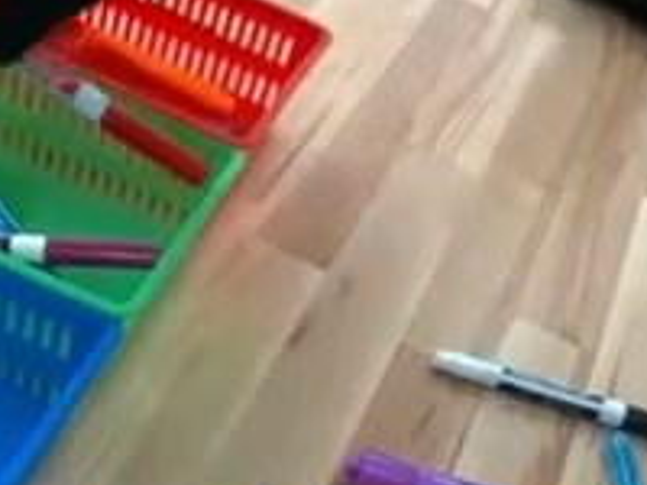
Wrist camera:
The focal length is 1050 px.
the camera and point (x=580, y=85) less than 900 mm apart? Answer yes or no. Yes
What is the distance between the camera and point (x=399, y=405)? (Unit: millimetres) Around 446 mm.
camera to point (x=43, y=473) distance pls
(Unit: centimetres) It's roughly 37.9 cm from the lens.
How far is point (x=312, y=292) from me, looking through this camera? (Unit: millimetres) Looks like 481 mm.
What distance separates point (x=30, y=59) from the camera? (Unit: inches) Point (x=30, y=59) sits about 17.8 in away.
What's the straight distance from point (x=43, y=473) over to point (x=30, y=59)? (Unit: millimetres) Roughly 175 mm.
